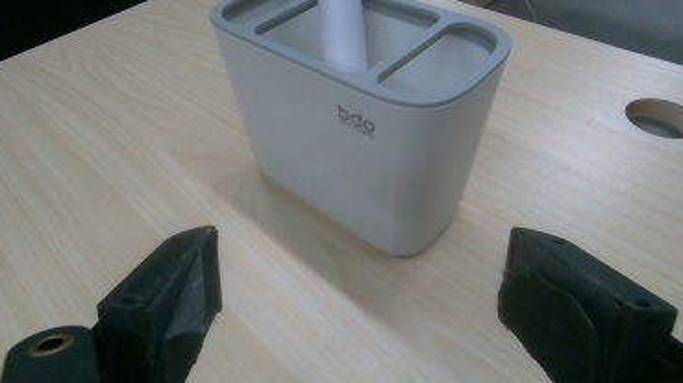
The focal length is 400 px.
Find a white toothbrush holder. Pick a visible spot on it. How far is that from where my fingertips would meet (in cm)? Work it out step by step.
Where the fingertips would meet: pixel (354, 245), depth ≈ 11.2 cm
White toothbrush holder: pixel (367, 139), depth ≈ 17.8 cm
Forward = object depth - fingertip depth = 17.8 - 11.2 = 6.6 cm
Right of the fingertips ≈ 1.1 cm
Down from the fingertips ≈ -4.3 cm
Total distance = √(forward² + right² + down²) = √(6.6² + 1.1² + (-4.3)²) = 8.0 cm
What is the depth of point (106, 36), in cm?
45.1
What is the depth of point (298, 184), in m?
0.260
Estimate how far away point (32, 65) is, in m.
0.422
